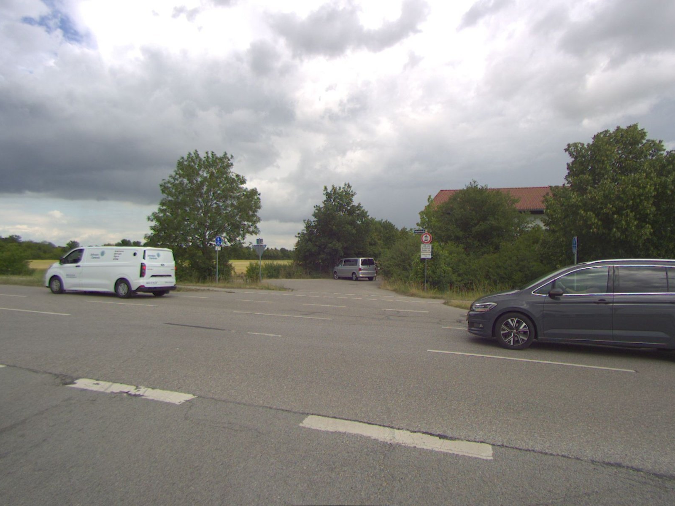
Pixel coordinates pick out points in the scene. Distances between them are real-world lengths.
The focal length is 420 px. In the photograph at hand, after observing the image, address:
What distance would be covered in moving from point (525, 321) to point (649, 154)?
1861cm

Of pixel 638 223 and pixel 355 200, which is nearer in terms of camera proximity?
pixel 638 223

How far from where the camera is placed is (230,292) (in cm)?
1862

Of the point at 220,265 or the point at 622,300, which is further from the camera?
the point at 220,265

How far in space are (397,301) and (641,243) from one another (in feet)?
40.1

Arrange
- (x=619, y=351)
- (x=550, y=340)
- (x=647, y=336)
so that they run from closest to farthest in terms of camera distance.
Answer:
(x=647, y=336) → (x=619, y=351) → (x=550, y=340)

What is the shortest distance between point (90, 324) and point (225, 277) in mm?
19893

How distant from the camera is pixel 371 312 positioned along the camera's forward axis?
1228cm

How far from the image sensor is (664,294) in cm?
684

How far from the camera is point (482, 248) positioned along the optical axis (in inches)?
1096

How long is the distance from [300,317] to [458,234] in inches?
823

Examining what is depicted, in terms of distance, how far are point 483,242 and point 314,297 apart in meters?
15.2

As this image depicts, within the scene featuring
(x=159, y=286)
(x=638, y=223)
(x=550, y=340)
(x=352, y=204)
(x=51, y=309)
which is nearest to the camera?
(x=550, y=340)

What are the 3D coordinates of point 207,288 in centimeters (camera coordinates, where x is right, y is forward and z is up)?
(-646, 2062, -169)

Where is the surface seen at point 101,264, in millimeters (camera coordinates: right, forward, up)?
(-8986, 15811, -422)

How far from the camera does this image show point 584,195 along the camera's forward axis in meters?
22.1

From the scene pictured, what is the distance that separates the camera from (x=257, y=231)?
28.9 m

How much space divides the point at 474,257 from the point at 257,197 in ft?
51.5

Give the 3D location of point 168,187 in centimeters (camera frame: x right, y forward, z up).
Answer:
(-1108, 2728, 410)

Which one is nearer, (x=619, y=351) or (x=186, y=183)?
(x=619, y=351)

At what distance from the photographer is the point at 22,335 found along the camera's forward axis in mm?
7327

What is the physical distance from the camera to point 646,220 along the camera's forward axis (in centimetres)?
1888

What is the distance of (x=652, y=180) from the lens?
59.3 ft
